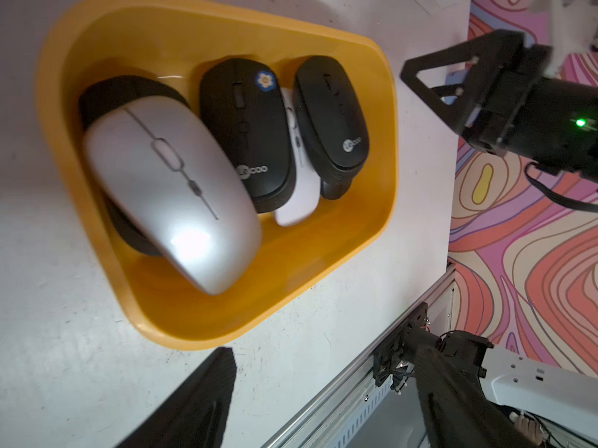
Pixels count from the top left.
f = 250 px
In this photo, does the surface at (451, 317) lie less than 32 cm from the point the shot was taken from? No.
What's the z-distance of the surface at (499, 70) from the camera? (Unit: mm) 170
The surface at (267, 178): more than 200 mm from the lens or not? No.
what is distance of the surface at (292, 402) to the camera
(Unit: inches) 11.8
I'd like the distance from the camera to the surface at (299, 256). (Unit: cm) 22.5
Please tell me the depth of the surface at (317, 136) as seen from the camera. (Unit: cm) 19.1
